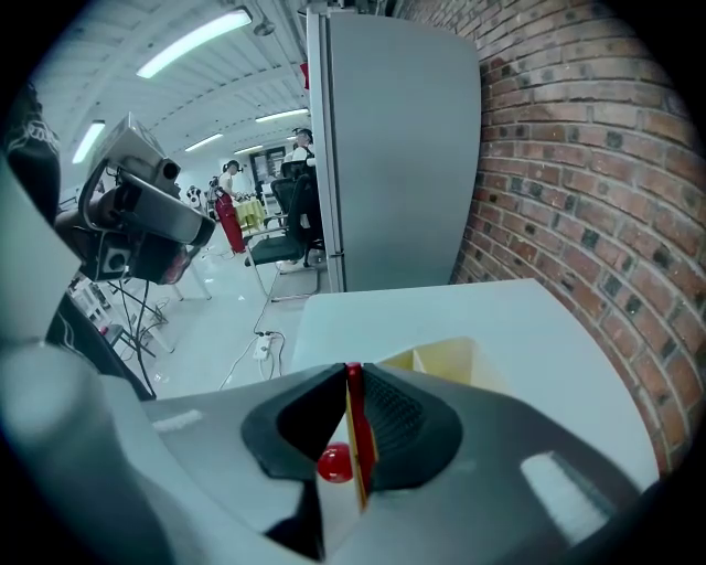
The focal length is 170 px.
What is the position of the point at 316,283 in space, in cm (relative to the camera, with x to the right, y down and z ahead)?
(-34.8, 2.8, 160.5)

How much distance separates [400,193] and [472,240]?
38.4cm

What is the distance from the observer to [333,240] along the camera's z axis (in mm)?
558

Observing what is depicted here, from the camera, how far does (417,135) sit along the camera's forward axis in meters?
0.377

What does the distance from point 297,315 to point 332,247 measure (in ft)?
2.862

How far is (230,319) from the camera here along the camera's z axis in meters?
1.232

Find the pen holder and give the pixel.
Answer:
[449, 359]

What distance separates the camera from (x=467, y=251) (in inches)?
25.13

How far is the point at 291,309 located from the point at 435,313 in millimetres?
1244

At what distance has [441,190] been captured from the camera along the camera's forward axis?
47.6 centimetres

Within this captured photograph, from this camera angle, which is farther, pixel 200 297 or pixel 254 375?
pixel 200 297

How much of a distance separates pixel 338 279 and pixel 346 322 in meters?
0.403

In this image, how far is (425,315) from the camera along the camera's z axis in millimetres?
266

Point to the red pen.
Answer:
(354, 425)

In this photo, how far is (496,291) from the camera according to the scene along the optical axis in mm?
295

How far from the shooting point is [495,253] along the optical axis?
0.478 metres

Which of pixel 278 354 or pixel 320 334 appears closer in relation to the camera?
pixel 320 334

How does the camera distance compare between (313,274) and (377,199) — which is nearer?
(377,199)

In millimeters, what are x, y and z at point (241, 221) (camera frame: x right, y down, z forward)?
(-1741, -931, 2256)
